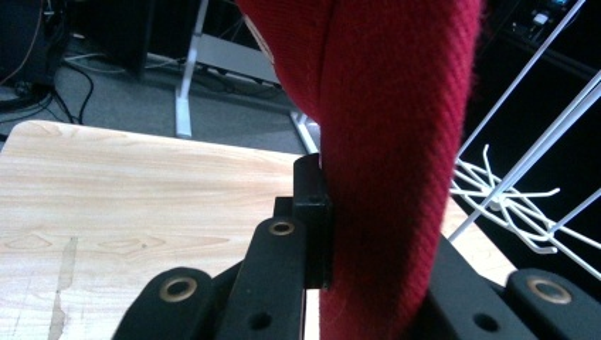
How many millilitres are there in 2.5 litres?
There are 2,500 millilitres in 2.5 litres.

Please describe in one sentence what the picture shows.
A black gripper holds a piece of red fabric above a light wood-grain table, with a white rack with curved prongs to the right and cables on the floor in the background.

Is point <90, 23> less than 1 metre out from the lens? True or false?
false

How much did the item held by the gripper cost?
The photo does not show what the item cost, so I cannot tell.

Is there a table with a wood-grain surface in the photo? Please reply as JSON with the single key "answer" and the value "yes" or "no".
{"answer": "yes"}

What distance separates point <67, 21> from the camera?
1.57 metres

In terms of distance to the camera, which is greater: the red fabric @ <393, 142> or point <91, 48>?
point <91, 48>

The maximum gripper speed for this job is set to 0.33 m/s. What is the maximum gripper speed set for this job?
0.33 m/s

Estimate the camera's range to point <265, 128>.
1.82 metres

